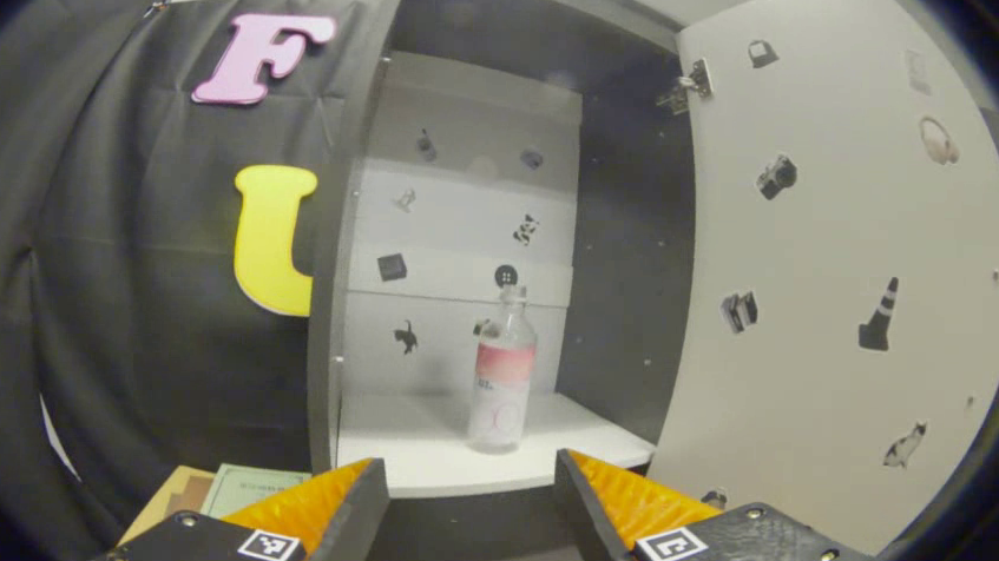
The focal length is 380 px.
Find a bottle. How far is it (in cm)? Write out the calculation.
Location: (501, 376)
Edge pixels: (475, 365), (533, 372)
Size in the image = √((533 - 475)² + (372 - 365)²) = 58 px
Real size ≈ 6.1 cm
Depth = focal length × real size / size in the image = 380 × 6.1 / 58 = 40.0 cm
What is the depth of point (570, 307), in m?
0.637
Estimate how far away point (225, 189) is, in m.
0.625
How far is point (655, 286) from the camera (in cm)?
43.9
